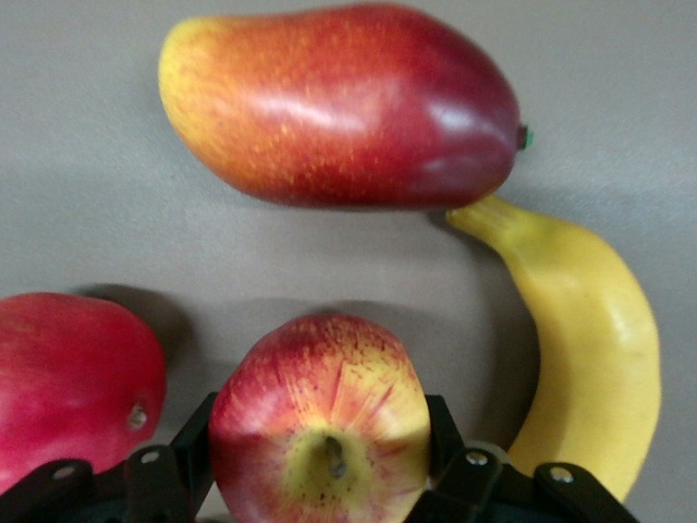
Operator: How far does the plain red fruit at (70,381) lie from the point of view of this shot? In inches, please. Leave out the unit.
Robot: 5.0
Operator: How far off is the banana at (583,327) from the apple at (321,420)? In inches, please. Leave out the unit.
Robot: 3.9
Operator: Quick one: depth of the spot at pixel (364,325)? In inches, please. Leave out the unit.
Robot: 5.6
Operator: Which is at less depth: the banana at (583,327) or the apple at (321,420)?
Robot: apple
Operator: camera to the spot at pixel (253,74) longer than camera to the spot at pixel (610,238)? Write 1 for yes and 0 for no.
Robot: 0
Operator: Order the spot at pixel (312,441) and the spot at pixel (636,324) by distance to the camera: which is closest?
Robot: spot at pixel (312,441)
